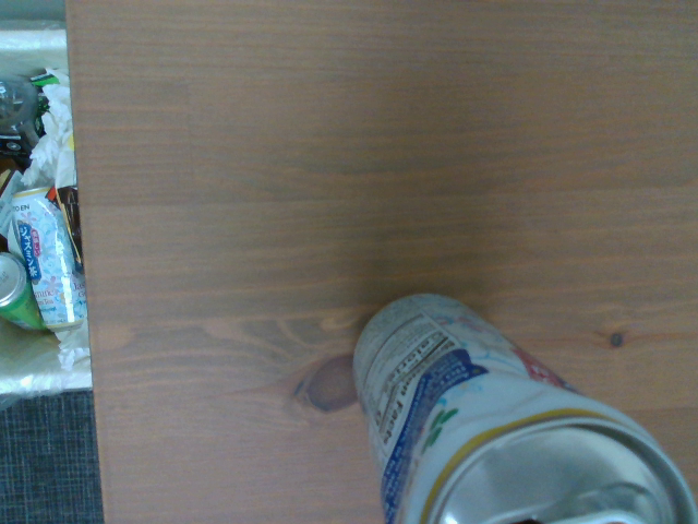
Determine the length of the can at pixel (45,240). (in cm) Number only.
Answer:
14
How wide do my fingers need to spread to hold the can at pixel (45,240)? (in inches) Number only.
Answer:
2
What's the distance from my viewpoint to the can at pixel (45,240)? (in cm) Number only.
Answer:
66
